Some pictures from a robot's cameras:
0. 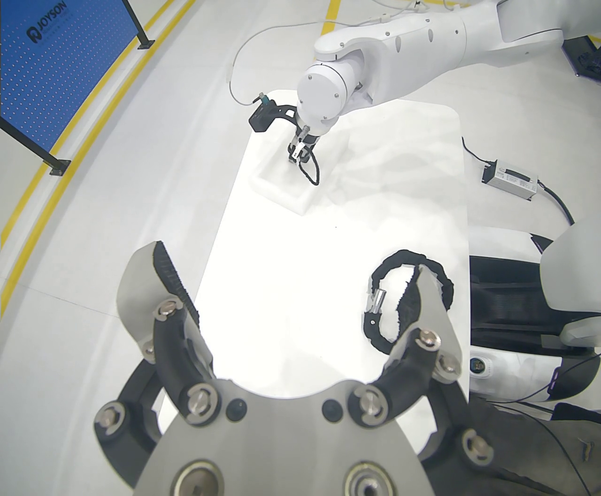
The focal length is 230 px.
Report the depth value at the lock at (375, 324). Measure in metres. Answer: Approximately 0.45 m
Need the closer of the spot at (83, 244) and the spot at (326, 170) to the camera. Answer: The spot at (326, 170)
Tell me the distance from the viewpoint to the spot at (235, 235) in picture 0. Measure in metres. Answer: Approximately 0.56 m
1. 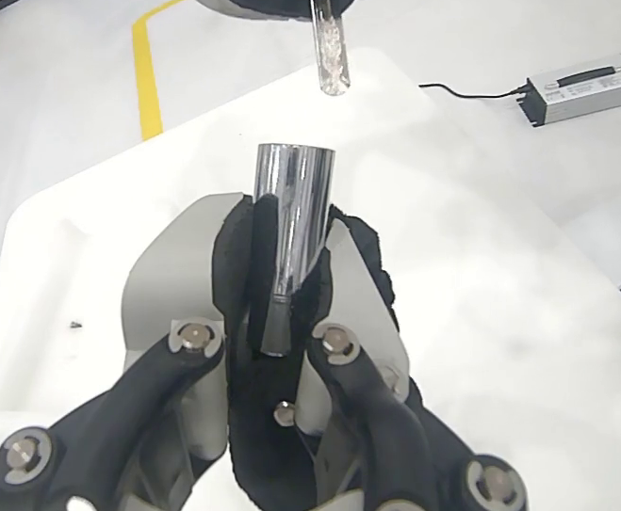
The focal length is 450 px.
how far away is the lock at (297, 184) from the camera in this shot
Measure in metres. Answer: Approximately 0.10 m
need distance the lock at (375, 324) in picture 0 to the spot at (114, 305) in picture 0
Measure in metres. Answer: Approximately 1.31 m
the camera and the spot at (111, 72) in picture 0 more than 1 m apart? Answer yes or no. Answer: Yes
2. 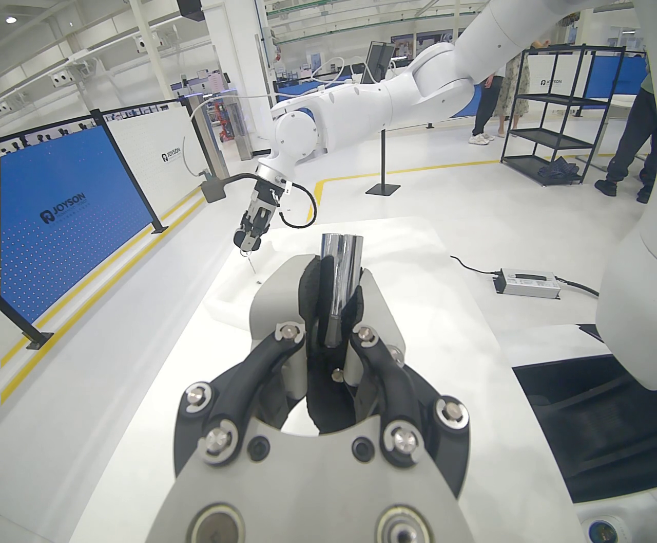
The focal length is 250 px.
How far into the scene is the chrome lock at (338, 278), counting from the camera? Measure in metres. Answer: Approximately 0.11 m
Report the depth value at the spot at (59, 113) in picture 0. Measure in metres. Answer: Approximately 1.50 m
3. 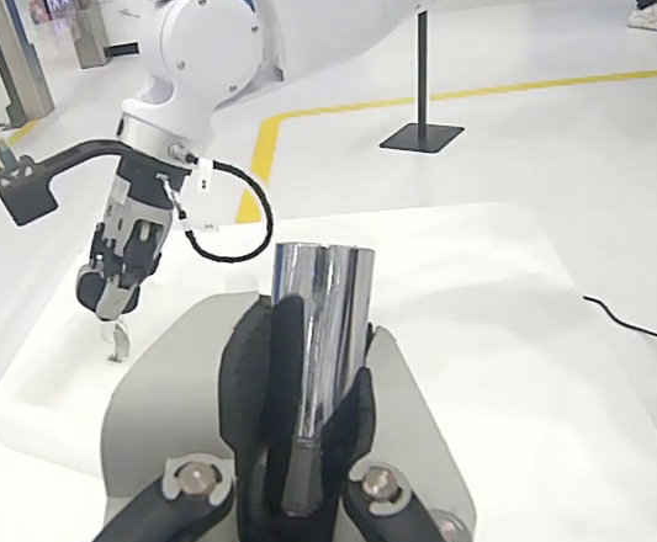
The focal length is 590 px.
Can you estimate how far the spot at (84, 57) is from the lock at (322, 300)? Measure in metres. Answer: Approximately 5.45 m
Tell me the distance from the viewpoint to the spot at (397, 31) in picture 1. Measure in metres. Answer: Approximately 1.80 m
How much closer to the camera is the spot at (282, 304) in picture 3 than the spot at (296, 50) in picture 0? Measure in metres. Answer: 1.67 m
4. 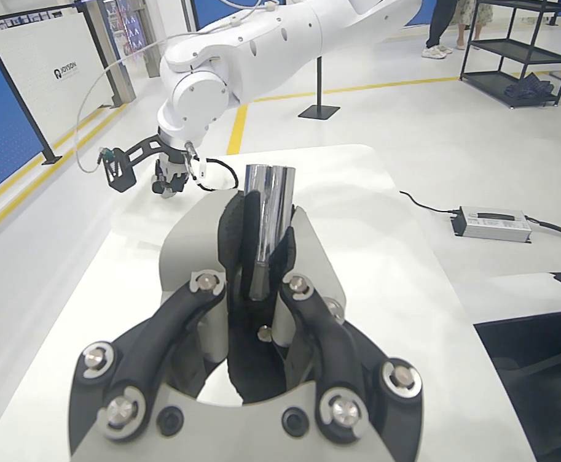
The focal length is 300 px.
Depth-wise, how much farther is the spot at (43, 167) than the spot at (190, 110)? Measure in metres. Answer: Approximately 1.92 m
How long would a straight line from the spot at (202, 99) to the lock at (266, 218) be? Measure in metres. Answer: Approximately 0.32 m
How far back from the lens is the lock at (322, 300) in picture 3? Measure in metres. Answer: Approximately 0.12 m
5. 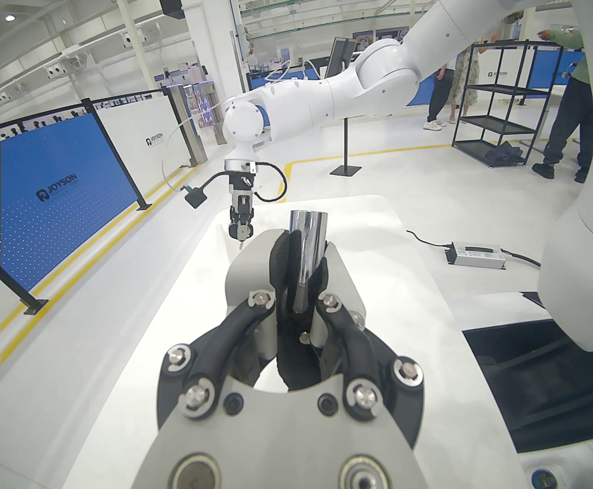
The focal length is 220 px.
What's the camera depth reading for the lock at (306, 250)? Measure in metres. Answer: Approximately 0.10 m
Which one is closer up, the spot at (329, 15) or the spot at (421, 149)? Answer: The spot at (421, 149)
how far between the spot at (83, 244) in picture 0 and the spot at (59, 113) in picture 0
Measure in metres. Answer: Approximately 1.09 m
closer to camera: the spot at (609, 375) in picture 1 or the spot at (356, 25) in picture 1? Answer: The spot at (609, 375) in picture 1
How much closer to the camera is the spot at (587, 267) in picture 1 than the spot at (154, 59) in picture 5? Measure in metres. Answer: 4.13 m
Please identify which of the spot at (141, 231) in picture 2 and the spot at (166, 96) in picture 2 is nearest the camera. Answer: The spot at (141, 231) in picture 2
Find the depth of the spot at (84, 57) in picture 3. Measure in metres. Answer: Approximately 4.87 m
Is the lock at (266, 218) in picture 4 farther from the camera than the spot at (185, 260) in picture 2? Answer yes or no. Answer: No
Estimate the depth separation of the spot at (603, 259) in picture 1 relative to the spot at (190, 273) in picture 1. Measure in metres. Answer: Approximately 0.60 m
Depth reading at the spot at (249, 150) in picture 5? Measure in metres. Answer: Approximately 0.45 m
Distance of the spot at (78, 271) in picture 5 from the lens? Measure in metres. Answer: Approximately 1.82 m
